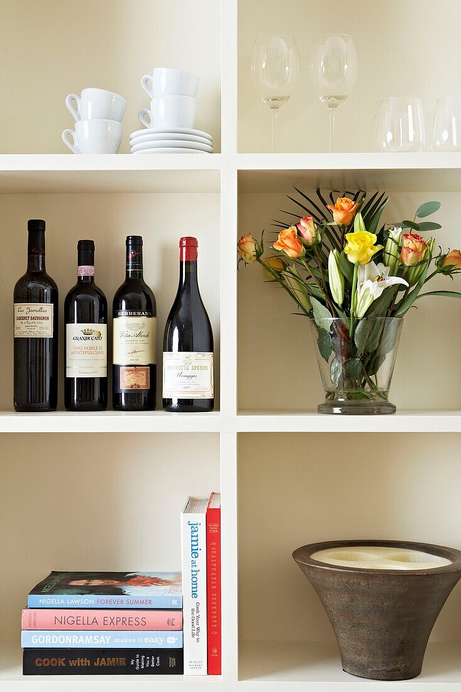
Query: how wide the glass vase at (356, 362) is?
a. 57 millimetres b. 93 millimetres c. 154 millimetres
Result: c.
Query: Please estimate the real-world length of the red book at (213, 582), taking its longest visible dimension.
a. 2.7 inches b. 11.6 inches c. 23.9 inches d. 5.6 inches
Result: b.
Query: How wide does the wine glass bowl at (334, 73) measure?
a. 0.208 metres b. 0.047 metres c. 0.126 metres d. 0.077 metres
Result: d.
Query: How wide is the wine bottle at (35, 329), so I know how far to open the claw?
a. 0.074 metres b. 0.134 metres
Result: a.
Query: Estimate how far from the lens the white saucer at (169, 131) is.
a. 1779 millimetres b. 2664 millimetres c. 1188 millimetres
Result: a.
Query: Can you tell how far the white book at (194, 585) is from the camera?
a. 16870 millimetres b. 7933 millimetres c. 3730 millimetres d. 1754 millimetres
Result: d.
